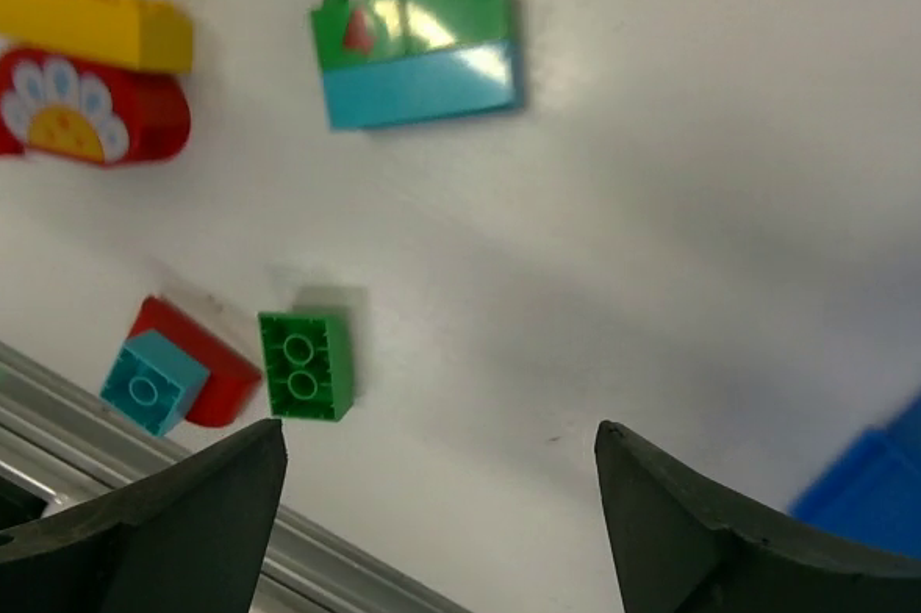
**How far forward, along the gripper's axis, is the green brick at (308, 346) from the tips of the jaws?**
Approx. 3.5 inches.

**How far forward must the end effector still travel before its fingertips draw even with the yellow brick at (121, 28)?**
Approx. 5.6 inches.

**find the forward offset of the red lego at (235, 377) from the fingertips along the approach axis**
Approx. 3.4 inches.

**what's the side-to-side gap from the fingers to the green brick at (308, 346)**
Left: 2.4 inches.

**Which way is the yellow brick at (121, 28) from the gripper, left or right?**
Left.

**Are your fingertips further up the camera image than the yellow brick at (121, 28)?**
No.

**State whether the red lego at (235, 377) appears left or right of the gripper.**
Left.

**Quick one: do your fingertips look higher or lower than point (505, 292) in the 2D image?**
Lower.

